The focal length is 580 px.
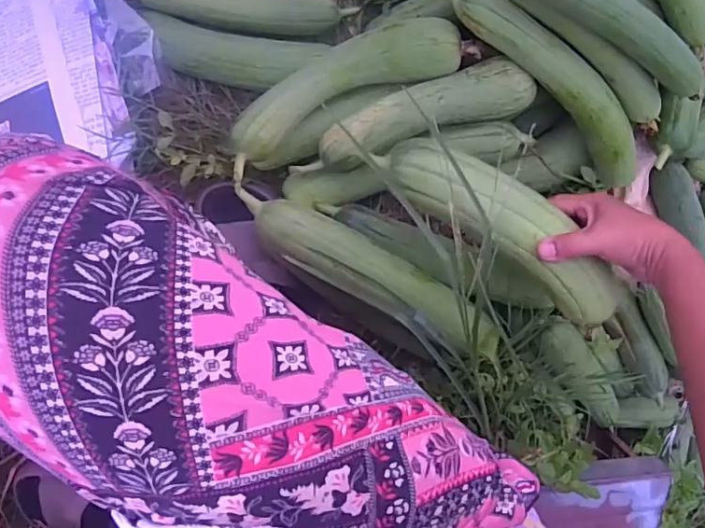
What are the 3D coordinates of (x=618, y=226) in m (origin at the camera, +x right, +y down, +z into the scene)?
(0.225, -0.039, 0.451)

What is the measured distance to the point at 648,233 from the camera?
0.44m

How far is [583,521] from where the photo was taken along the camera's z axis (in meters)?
0.56

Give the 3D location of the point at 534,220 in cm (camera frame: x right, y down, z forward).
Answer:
(15.8, -4.2, 48.1)

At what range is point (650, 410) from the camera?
2.220 feet

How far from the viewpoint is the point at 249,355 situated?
0.25 meters

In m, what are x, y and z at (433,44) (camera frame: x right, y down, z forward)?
(0.080, -0.212, 0.519)

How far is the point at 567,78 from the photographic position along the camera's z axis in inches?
19.62

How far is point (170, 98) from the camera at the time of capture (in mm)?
560

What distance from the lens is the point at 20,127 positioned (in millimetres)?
528

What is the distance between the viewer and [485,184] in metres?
0.48

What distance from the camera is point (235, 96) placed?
0.60 meters
